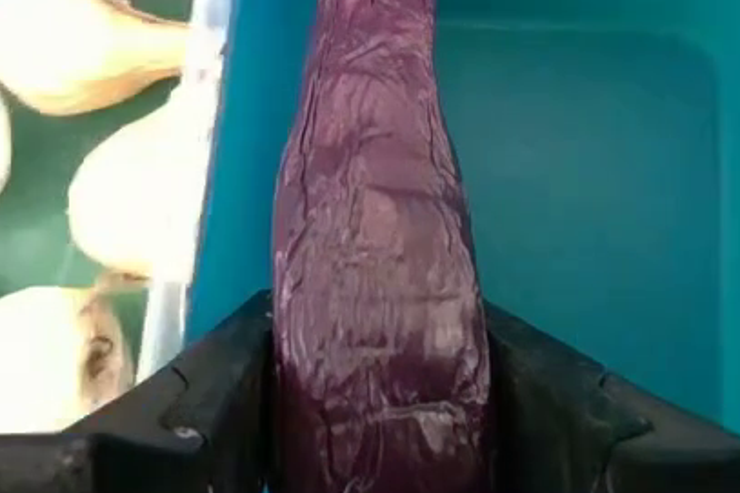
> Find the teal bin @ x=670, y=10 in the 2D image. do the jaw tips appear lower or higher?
Lower.
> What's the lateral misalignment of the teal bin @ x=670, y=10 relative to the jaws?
Right: 8.4 centimeters.
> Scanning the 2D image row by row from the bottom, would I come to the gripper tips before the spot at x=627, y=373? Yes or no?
No.
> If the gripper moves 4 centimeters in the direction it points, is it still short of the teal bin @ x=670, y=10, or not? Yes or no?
Yes.
